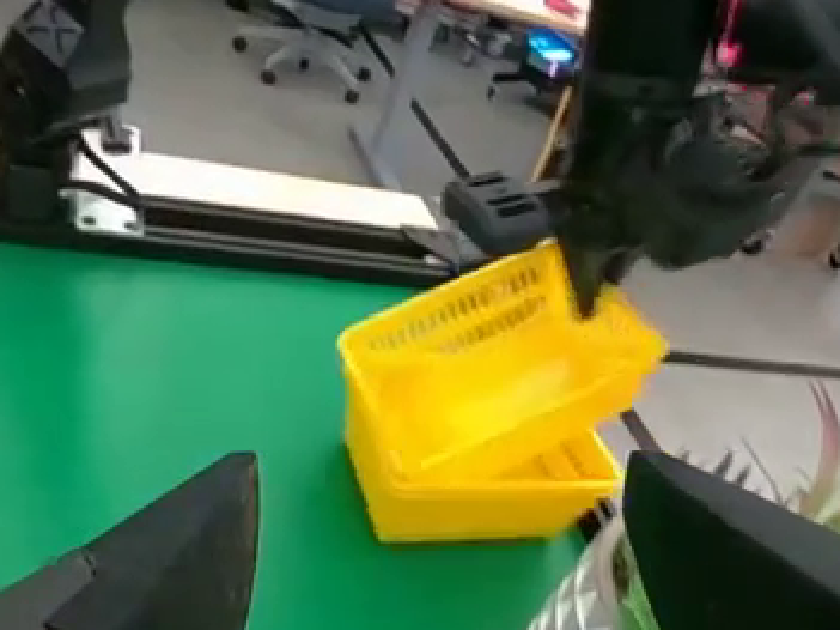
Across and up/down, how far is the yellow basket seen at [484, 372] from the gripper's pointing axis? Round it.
right by 6 centimeters, then down by 13 centimeters
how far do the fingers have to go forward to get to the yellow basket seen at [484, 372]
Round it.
35 centimeters
